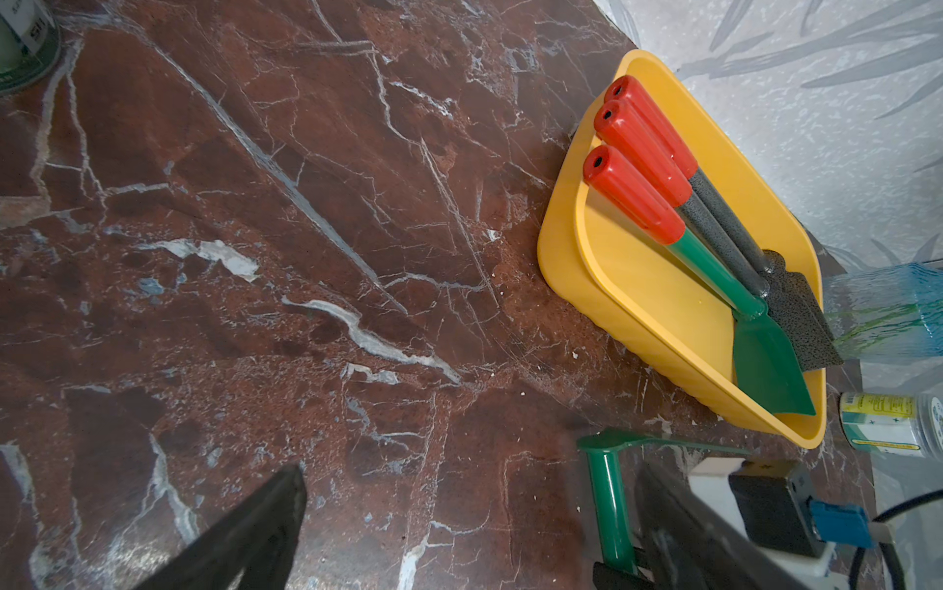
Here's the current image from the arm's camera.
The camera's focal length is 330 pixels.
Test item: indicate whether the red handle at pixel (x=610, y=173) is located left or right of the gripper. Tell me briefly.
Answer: Measured against the claw, the red handle at pixel (x=610, y=173) lies right.
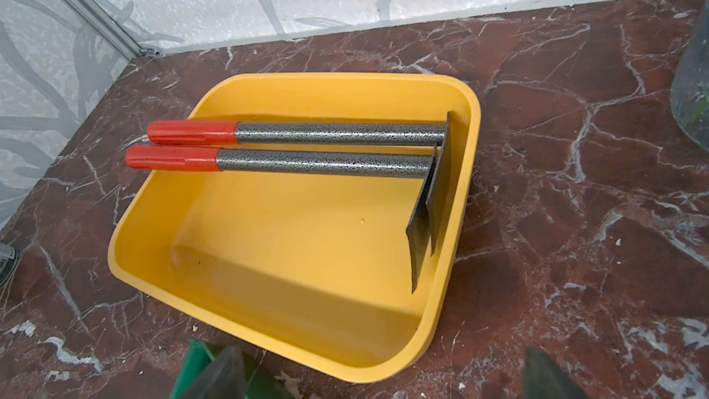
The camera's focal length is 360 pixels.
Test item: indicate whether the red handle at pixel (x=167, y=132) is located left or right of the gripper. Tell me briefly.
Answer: Measured against the claw, the red handle at pixel (x=167, y=132) lies left.
